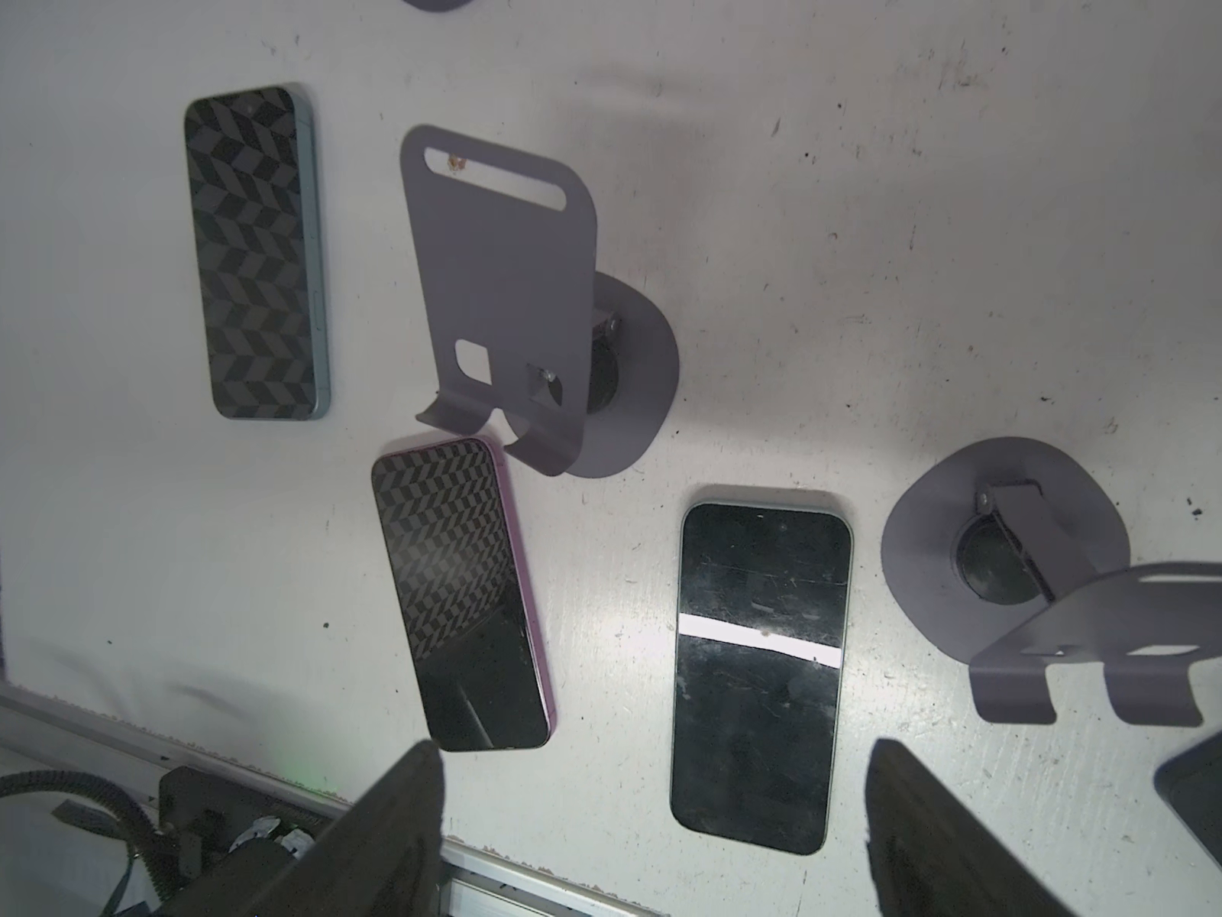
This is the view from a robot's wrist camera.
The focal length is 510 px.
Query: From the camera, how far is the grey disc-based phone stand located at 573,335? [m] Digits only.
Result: 0.156
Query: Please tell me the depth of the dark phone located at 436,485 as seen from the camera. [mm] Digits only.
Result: 254
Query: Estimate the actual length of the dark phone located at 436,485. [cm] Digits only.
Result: 14.6
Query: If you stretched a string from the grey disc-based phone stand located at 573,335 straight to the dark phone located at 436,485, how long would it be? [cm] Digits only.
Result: 13.2
